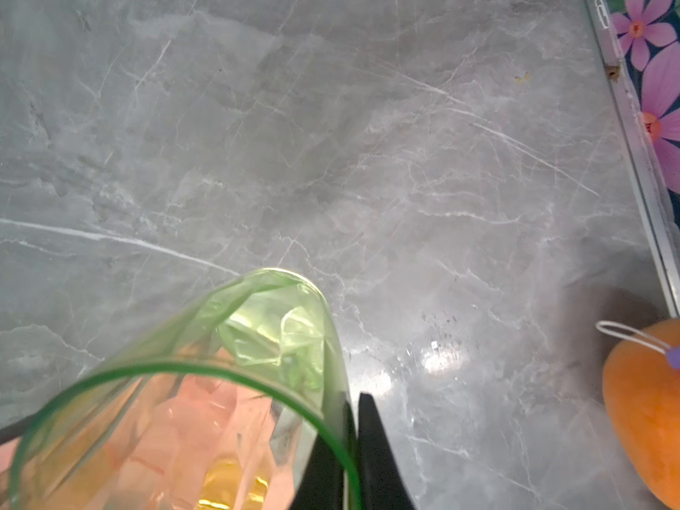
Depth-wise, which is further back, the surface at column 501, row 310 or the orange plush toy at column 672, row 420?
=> the surface at column 501, row 310
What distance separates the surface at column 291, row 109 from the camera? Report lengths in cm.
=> 24 centimetres
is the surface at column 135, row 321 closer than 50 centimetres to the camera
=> yes
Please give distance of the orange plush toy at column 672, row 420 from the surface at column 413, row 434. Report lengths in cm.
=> 18 centimetres
